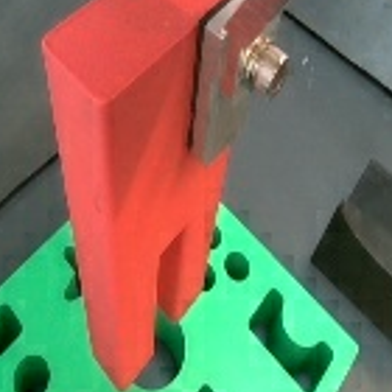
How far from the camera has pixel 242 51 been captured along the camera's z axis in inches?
4.80

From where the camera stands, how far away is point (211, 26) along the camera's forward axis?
0.12m

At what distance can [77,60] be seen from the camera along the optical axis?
4.35 inches

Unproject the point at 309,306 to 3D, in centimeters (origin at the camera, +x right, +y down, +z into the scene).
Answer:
(9.3, 6.9, 37.7)

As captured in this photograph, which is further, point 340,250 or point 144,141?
point 340,250

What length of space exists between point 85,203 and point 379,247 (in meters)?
0.40

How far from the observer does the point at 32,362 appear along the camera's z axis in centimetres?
32.8

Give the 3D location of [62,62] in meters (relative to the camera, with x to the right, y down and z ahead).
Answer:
(-0.034, -0.026, 0.110)

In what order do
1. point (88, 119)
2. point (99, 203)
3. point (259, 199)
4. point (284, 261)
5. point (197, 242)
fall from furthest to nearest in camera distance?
point (259, 199), point (284, 261), point (197, 242), point (99, 203), point (88, 119)

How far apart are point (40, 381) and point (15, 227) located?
0.13 m

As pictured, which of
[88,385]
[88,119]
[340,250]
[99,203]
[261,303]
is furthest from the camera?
[340,250]

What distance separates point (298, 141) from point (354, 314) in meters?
0.17

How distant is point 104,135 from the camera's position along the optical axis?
0.12 m

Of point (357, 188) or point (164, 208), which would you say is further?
point (357, 188)

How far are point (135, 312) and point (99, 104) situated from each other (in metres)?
0.10

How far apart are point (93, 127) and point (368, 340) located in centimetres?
38.2

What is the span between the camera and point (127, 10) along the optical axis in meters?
0.12

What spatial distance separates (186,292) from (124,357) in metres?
0.04

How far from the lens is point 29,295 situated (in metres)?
0.34

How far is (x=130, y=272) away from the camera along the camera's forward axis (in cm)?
16.4

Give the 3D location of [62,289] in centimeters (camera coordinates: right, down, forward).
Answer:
(-10.9, 5.8, 35.0)

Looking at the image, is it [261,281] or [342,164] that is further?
[342,164]

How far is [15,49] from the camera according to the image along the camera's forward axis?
1.761 feet
